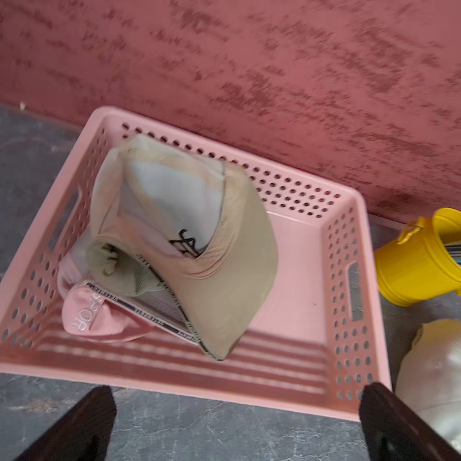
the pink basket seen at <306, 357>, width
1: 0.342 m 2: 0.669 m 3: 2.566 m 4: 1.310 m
1: 0.342 m
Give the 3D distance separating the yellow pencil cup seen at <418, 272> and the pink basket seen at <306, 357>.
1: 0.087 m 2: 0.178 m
2: 0.178 m
